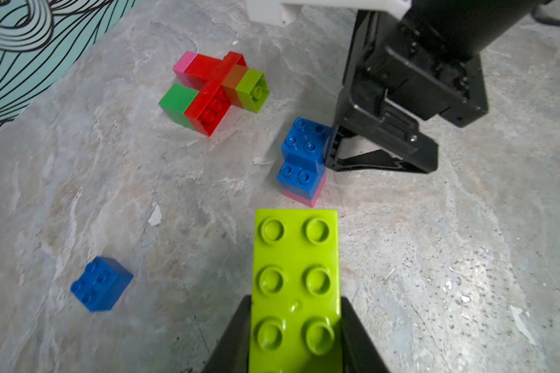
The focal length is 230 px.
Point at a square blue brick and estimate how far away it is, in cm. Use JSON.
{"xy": [300, 181], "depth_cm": 19.2}
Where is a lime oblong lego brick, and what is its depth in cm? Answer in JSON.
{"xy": [253, 91], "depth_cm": 25.8}
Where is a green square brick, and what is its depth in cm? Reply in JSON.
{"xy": [179, 96], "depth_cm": 26.0}
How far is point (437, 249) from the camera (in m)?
0.188
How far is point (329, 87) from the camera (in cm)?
27.2
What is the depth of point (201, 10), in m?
0.382
